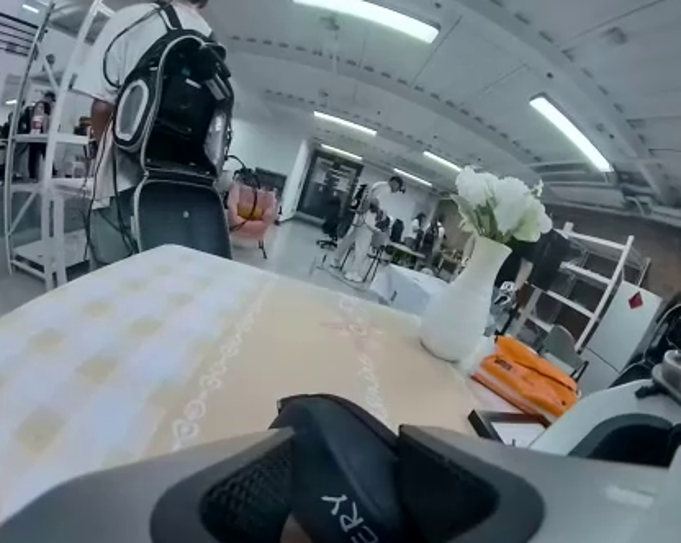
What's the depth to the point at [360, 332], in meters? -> About 0.37 m
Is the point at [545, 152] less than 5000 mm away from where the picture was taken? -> Yes
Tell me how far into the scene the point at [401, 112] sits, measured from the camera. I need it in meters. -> About 3.63 m
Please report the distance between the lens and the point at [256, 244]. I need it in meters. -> About 3.75 m
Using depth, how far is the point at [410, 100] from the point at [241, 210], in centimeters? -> About 270 cm
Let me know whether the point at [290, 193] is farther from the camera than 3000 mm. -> Yes
